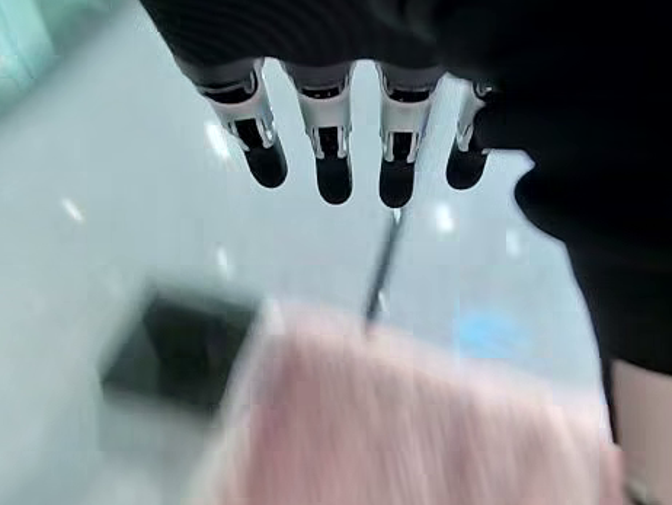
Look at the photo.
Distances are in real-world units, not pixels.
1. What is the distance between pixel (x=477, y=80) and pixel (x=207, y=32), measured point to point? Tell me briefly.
Somewhere around 5.3 centimetres.
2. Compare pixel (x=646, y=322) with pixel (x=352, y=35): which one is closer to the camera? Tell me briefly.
The closer one is pixel (x=646, y=322).
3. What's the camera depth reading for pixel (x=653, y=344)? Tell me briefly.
The camera is 6.2 centimetres from pixel (x=653, y=344).
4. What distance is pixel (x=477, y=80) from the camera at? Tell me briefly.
About 6.4 centimetres from the camera.
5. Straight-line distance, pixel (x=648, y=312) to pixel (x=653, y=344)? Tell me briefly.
Roughly 0.6 centimetres in a straight line.
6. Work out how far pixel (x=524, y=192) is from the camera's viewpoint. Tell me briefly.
Its depth is about 7.2 centimetres.
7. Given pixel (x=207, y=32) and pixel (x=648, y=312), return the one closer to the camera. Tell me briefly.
The closer one is pixel (x=648, y=312).
